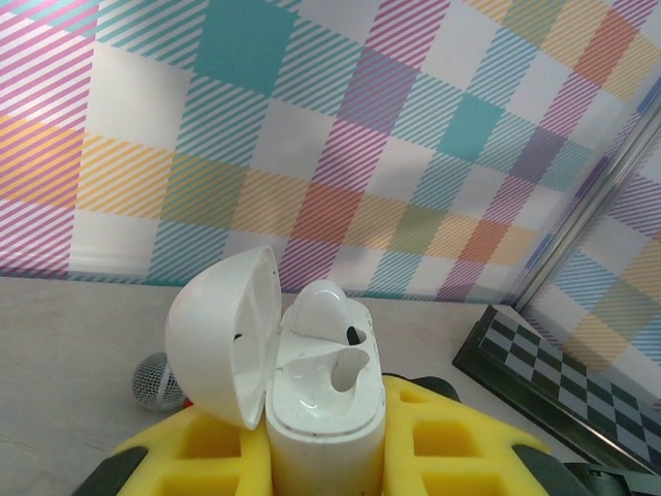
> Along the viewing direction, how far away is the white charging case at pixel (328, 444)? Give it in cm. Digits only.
5.9
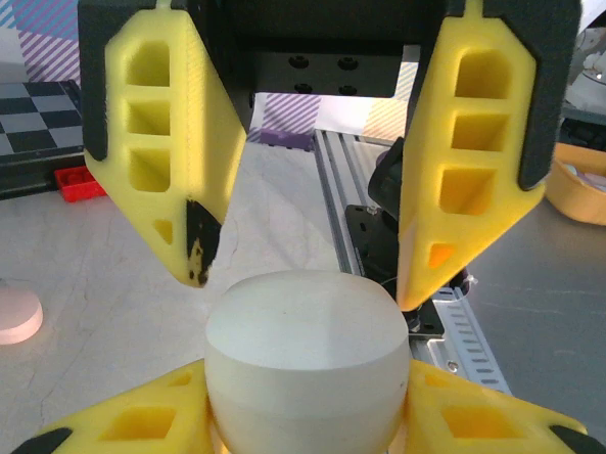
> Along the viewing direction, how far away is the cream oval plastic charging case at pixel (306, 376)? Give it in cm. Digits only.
5.9
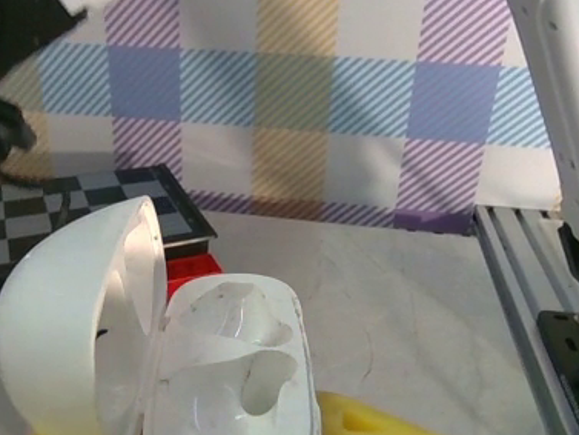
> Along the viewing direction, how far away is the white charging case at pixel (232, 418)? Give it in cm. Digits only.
6.7
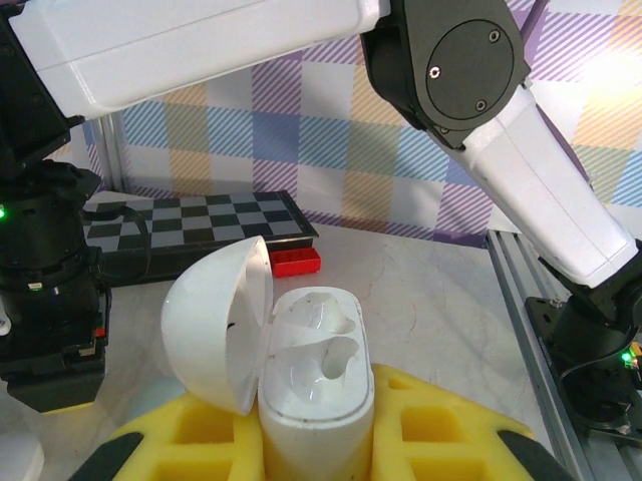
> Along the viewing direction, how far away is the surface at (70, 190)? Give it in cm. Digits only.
23.5
